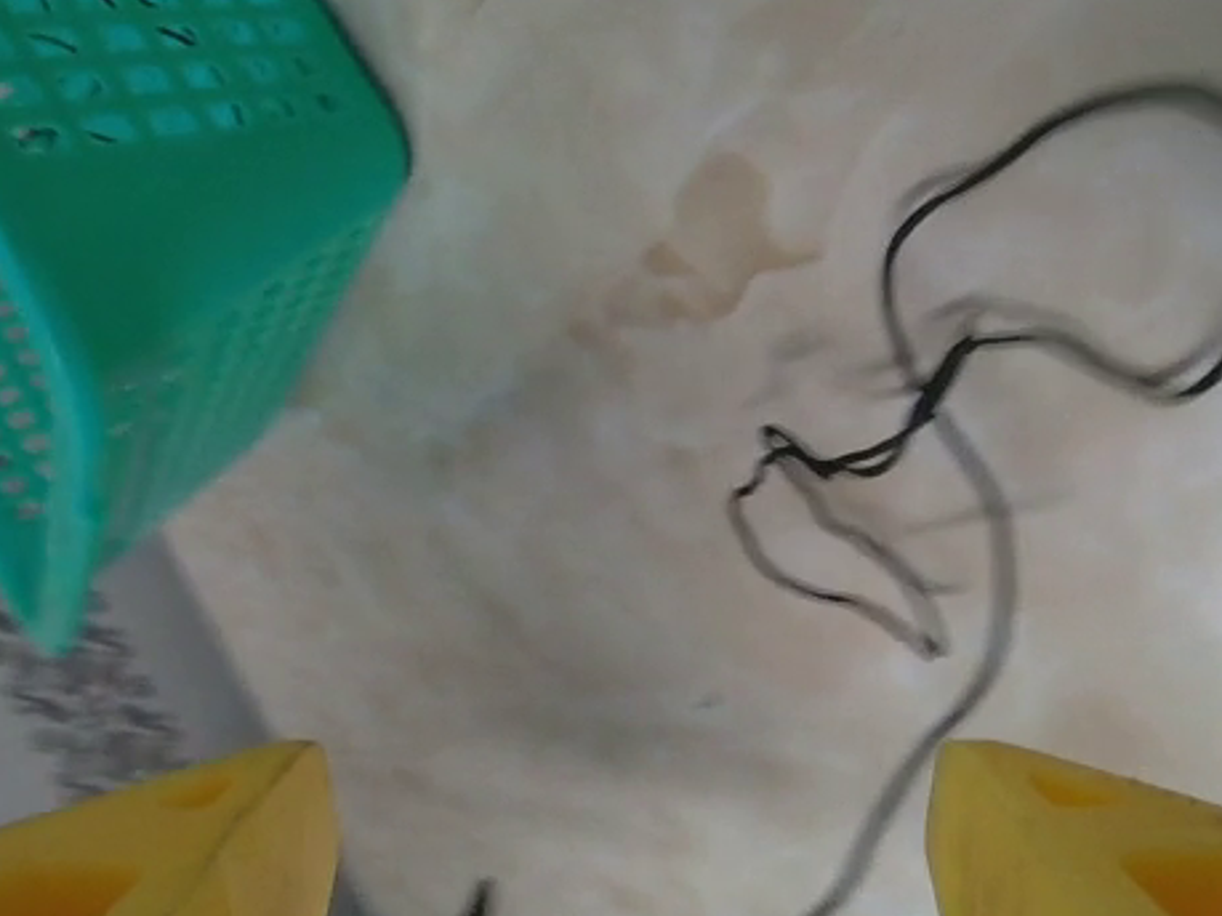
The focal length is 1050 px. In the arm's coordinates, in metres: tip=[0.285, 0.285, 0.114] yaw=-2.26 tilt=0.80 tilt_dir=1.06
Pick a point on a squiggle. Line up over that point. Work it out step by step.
Squiggle: at (943, 387)
Going straight down, the gripper lands at: (1125, 366)
Offset right in the picture ≈ -0.027 m
Offset up in the picture ≈ -0.016 m
Picture right, in the arm's axes = (cos(yaw), sin(yaw)) = (cos(-2.26), sin(-2.26)) = (-0.636, -0.772)
Picture up, in the arm's axes = (-sin(yaw), cos(yaw)) = (0.772, -0.636)
Move = offset right · picture right + offset up · picture up = -0.027 · (-0.636, -0.772) + (-0.016) · (0.772, -0.636) = (0.005, 0.031) m
Goal = tip + move = (0.285, 0.285) + (0.005, 0.031) = (0.290, 0.316) m
Length of the move = √(0.005² + 0.031²) = 0.031 m
Already lined up (within 0.02 m)? 0.031 ≥ 0.02, so no
